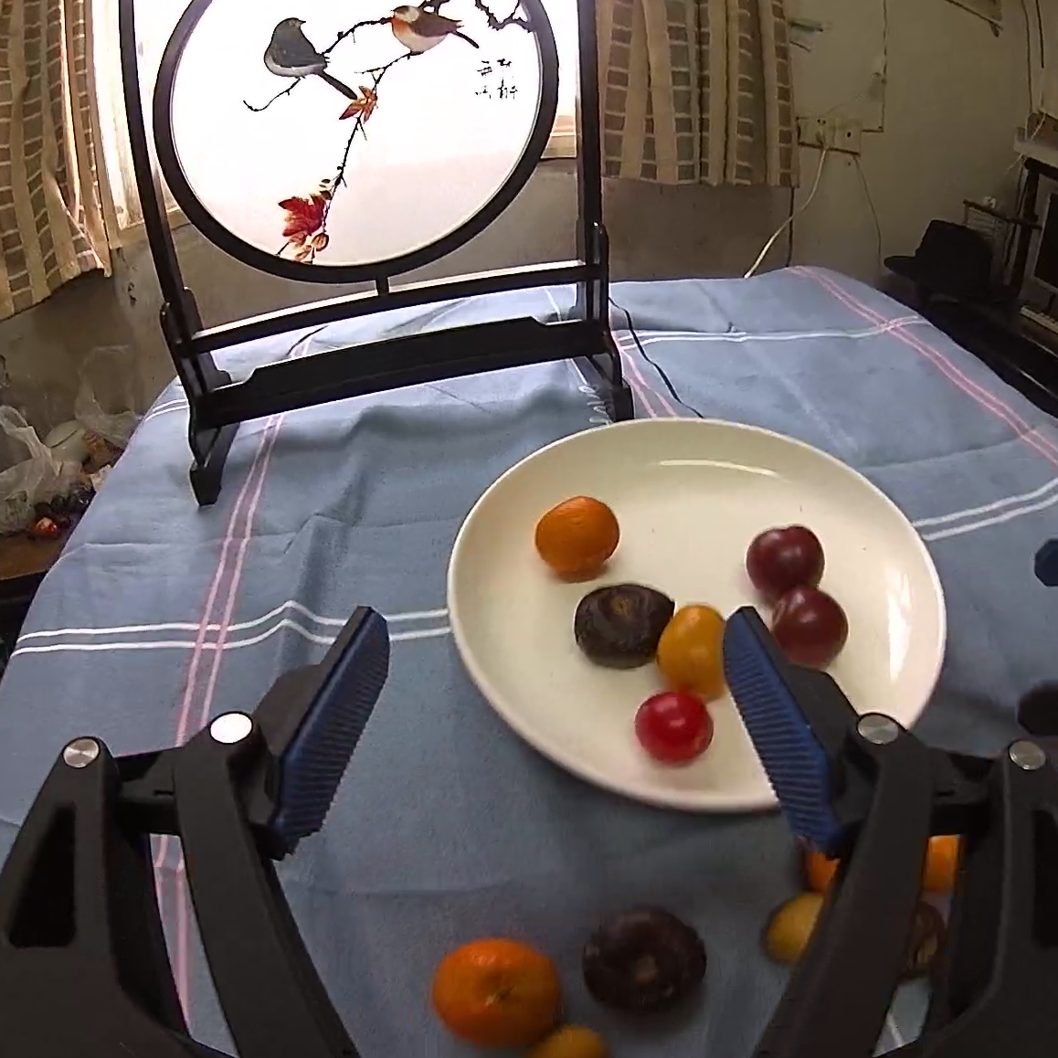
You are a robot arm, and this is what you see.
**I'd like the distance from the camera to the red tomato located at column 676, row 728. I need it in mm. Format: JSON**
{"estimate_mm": 199}

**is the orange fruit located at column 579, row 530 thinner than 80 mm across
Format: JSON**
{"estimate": true}

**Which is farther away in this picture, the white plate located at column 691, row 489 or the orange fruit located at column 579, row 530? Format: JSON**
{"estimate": "white plate"}

